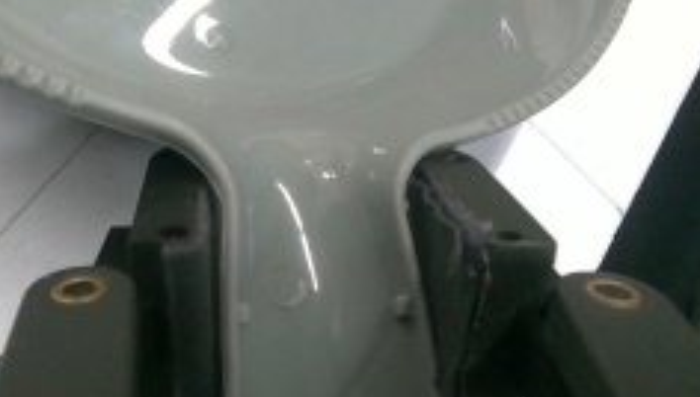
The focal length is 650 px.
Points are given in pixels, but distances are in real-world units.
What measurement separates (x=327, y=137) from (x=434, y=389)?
39mm

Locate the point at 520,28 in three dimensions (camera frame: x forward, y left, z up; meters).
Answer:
(0.123, -0.030, 0.030)

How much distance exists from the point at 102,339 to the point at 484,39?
3.53 inches

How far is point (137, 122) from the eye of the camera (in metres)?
0.084

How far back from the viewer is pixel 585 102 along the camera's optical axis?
0.172 metres

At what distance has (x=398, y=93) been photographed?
11.5 cm

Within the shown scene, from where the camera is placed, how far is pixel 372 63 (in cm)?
12.3

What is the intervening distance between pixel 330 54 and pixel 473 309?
61mm

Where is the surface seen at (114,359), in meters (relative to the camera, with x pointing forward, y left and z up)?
(0.061, 0.023, -0.016)

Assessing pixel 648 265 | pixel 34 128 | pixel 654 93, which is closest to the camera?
pixel 34 128

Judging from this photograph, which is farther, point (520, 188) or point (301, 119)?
point (520, 188)

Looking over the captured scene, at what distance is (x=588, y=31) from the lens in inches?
4.47

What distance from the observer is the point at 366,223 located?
91 millimetres

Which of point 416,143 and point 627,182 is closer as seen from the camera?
point 416,143

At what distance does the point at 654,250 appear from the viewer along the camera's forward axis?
26.2 centimetres

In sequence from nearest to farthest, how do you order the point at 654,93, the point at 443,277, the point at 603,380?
1. the point at 603,380
2. the point at 443,277
3. the point at 654,93

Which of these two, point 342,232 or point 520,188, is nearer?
point 342,232

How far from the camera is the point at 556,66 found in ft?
0.362

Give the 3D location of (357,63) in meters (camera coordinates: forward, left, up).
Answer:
(0.122, -0.001, 0.025)

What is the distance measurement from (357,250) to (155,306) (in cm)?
2.9

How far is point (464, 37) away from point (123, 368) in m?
0.092

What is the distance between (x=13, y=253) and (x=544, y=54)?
0.312 feet

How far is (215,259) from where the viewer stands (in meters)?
0.084
